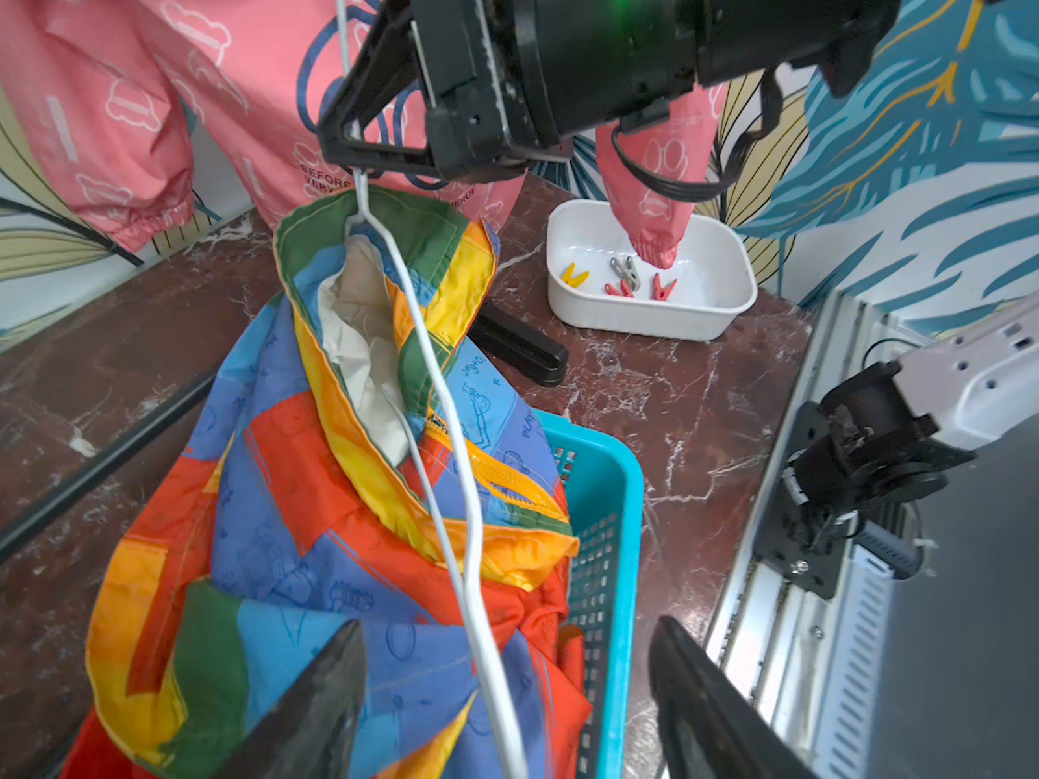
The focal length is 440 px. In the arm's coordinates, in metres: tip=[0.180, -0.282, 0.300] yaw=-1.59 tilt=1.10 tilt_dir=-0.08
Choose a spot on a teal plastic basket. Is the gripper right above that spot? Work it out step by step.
Teal plastic basket: pixel (601, 474)
Where the gripper would land: (474, 679)
Offset right in the picture ≈ 0.098 m
Offset up in the picture ≈ 0.135 m
Picture right, in the arm's axes = (cos(yaw), sin(yaw)) = (cos(-1.59), sin(-1.59)) = (-0.019, -1.000)
Picture up, in the arm's axes = (-sin(yaw), cos(yaw)) = (1.000, -0.019)
Move = offset right * picture right + offset up * picture up = 0.098 * (-0.019, -1.000) + 0.135 * (1.000, -0.019) = (0.133, -0.101) m
Target = tip + move = (0.180, -0.282) + (0.133, -0.101) = (0.313, -0.383) m
Distance to move = sqrt(0.133^2 + (-0.101)^2) = 0.167 m
Lined up (within 0.02 m)? 0.167 >= 0.02, so no
